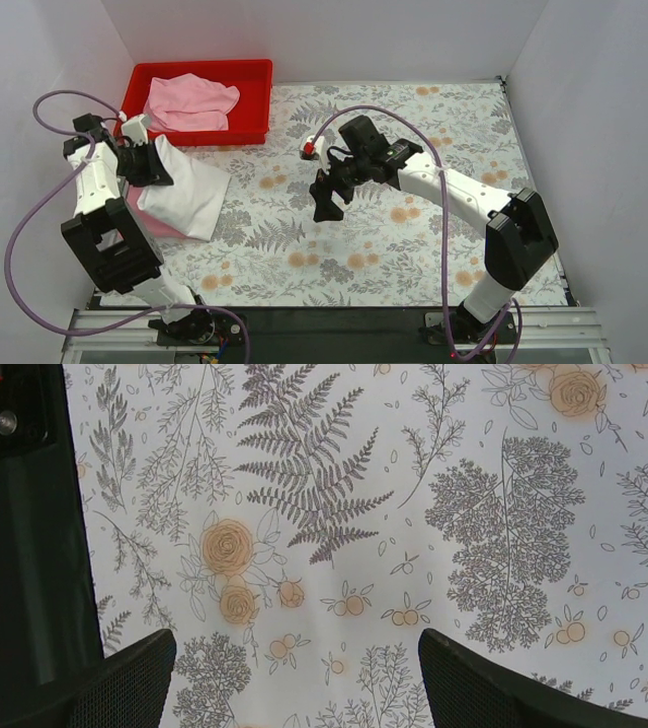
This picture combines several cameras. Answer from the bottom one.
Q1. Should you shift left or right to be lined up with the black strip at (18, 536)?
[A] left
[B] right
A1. A

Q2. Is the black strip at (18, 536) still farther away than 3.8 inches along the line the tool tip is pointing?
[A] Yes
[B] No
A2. A

